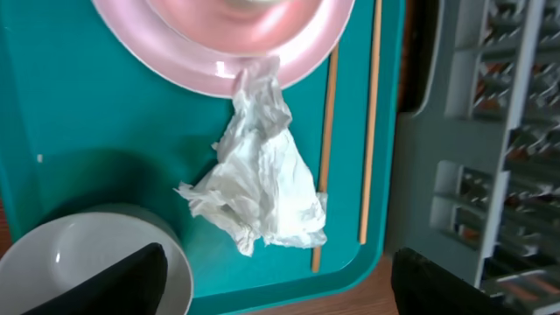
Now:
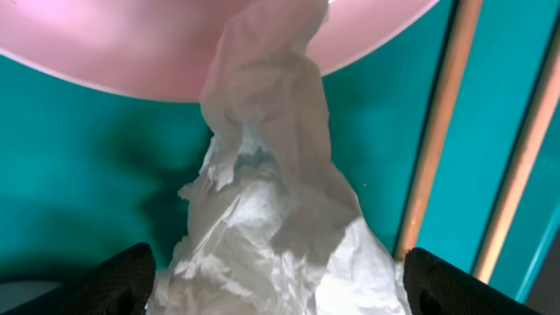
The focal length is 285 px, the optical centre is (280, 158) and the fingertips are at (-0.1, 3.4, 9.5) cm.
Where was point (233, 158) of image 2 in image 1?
[242, 125]
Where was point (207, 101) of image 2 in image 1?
[237, 97]
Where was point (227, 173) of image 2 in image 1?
[239, 131]
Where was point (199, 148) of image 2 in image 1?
[219, 125]
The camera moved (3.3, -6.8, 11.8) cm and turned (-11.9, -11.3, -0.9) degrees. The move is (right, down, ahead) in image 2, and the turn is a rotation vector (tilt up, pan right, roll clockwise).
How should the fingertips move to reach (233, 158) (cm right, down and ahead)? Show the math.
In image 1: (242, 125)
Lens distortion: small
Without the rotation = (242, 125) rotated by (11.9, 11.3, 0.9) degrees = (299, 63)
Parallax in y = 63 - 158 = -95 px
Pixels from centre = 63 - 158 = -95 px
Depth = (focal length × move down - pixels from centre × move ahead) / parallax = (285 × (-6.8) - (-95) × 11.8) / (-95) = (-1938 - (-1121)) / (-95) = -817 / (-95) = 8.6 cm
Right of the camera = (x - centre x) × depth / focal length = (233 - 280) × 8.6 / 285 = -1.4 cm
Down from the camera = (y - centre y) × depth / focal length = (158 - 158) × 8.6 / 285 = 0.0 cm
From the fingertips = (right, down, depth) - fingertips = (-1.4, 0.0, 8.6) - (-0.1, 3.4, 9.5) = (-1.3, -3.4, -0.9) cm
Between the fingers? no
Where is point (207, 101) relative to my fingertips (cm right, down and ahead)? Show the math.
In image 1: (237, 97)
Lens distortion: small
Without the rotation = (237, 97) rotated by (11.9, 11.3, 0.9) degrees = (294, 32)
Parallax in x = 294 - 207 = 87 px
Pixels from centre = 294 - 280 = 14 px
Depth = (focal length × move right - pixels from centre × move ahead) / parallax = (285 × 3.3 - 14 × 11.8) / 87 = (940.5 - 165.2) / 87 = 775.3 / 87 = 8.9 cm
Right of the camera = (x - centre x) × depth / focal length = (207 - 280) × 8.9 / 285 = -2.3 cm
Down from the camera = (y - centre y) × depth / focal length = (101 - 158) × 8.9 / 285 = -1.8 cm
From the fingertips = (right, down, depth) - fingertips = (-2.3, -1.8, 8.9) - (-0.1, 3.4, 9.5) = (-2.2, -5.2, -0.6) cm
Between the fingers? no
